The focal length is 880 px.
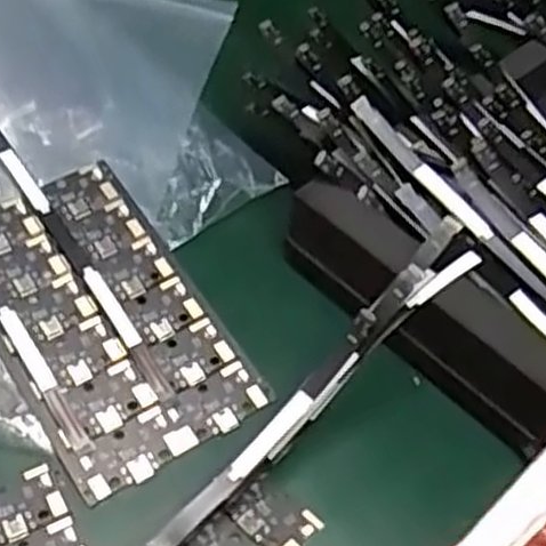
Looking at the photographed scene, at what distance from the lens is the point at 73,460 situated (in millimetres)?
305

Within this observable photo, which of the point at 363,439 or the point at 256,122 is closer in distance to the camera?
the point at 363,439

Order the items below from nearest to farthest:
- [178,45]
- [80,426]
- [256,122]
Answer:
[80,426] → [256,122] → [178,45]

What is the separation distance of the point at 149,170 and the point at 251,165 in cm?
4.6

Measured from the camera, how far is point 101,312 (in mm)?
338

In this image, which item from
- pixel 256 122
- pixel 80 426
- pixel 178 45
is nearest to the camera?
pixel 80 426

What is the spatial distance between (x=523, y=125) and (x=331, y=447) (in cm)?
16.4

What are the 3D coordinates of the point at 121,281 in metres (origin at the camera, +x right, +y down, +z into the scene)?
(-0.060, 0.003, 0.346)

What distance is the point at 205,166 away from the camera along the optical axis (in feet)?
1.30

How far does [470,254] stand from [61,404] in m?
0.16

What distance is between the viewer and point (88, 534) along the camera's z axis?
288mm

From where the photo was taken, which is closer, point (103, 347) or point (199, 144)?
point (103, 347)

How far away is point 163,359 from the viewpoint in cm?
33.1

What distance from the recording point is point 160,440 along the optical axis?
0.31m

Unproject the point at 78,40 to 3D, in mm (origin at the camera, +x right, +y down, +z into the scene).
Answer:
(-97, -116, 443)

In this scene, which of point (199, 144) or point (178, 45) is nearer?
point (199, 144)

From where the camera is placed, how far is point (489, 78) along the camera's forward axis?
39.5 centimetres

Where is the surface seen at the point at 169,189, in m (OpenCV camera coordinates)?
(-0.045, -0.036, 0.381)

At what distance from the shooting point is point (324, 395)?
0.30 m

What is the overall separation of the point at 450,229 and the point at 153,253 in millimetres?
119

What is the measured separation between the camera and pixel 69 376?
323 millimetres

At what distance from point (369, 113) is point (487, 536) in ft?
0.69

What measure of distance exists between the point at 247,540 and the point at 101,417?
0.07 meters
